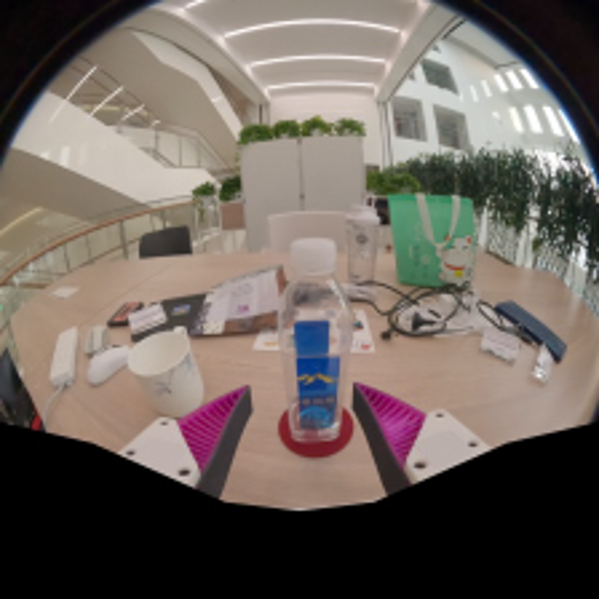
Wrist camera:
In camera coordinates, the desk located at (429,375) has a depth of 0.303 meters.
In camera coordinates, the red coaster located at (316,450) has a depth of 0.215 meters.
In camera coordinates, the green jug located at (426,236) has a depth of 0.531 meters.
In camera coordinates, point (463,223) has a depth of 0.473 meters.
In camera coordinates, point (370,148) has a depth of 5.432 meters.
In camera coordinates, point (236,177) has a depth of 2.824 meters.
